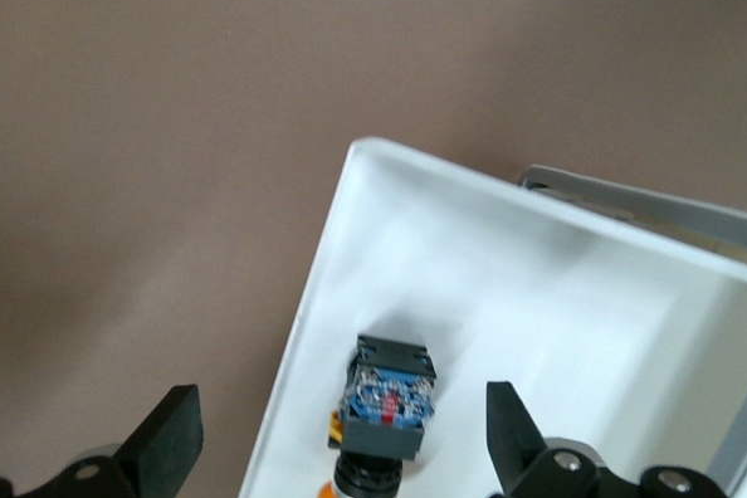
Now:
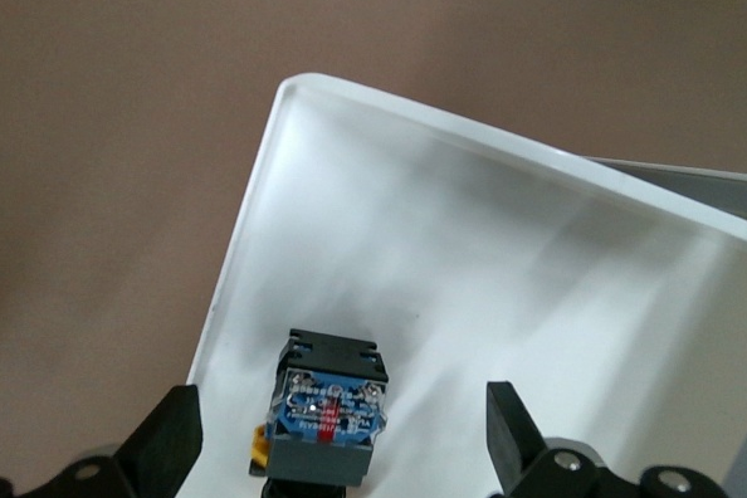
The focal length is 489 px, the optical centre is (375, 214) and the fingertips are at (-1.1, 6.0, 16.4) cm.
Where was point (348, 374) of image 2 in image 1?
[404, 371]
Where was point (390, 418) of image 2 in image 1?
[438, 407]
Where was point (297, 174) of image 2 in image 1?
[365, 213]
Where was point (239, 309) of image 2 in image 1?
[318, 319]
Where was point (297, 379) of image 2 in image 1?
[365, 374]
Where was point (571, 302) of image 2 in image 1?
[589, 316]
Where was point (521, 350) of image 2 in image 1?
[548, 355]
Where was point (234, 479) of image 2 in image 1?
[314, 451]
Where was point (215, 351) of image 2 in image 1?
[299, 351]
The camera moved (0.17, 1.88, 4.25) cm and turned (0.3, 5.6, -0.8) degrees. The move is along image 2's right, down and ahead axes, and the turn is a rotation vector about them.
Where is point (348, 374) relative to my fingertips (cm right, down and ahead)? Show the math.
Same point in image 1: (404, 371)
Lens distortion: small
Corrected for the turn = (404, 371) rotated by (-0.3, -5.6, 0.8) degrees = (354, 374)
Shift in x = 354 − 348 = 6 px, too small to triangulate
Estimated depth ≈ 15.2 cm
Right of the camera = (x − centre x) × depth / focal length = (348 − 375) × 15.2 / 489 = -0.8 cm
Down from the camera = (y − centre y) × depth / focal length = (374 − 214) × 15.2 / 489 = 5.0 cm
From the fingertips = (right, down, depth) − fingertips = (-0.8, 5.0, 15.2) − (-1.1, 6.0, 16.4) = (0.3, -1.0, -1.2) cm
Would closing now pinch that exact spot? maybe
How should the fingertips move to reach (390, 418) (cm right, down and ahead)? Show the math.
Same point in image 1: (438, 407)
Lens distortion: small
Corrected for the turn = (438, 407) rotated by (-0.3, -5.6, 0.8) degrees = (387, 409)
Shift in y = 409 − 418 = -9 px, too small to triangulate
Estimated depth ≈ 19.0 cm
Right of the camera = (x − centre x) × depth / focal length = (390 − 375) × 19.0 / 489 = 0.6 cm
Down from the camera = (y − centre y) × depth / focal length = (418 − 214) × 19.0 / 489 = 7.9 cm
From the fingertips = (right, down, depth) − fingertips = (0.6, 7.9, 19.0) − (-1.1, 6.0, 16.4) = (1.7, 1.9, 2.6) cm
Would closing now pinch that exact spot? no
